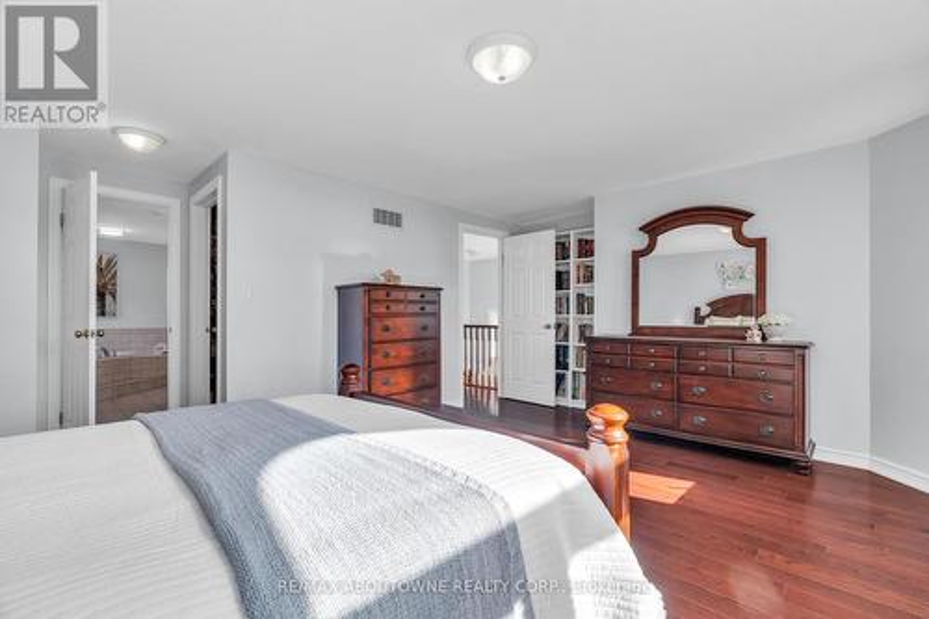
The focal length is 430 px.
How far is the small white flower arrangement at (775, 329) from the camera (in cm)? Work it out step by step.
Opposite edges: (758, 322), (789, 322)
Actual span ≈ 24.2 cm
Apparent span = 789 - 758 = 31 px
Distance from the camera = focal length × actual span / apparent span = 430 × 24.2 / 31 = 335.7 cm
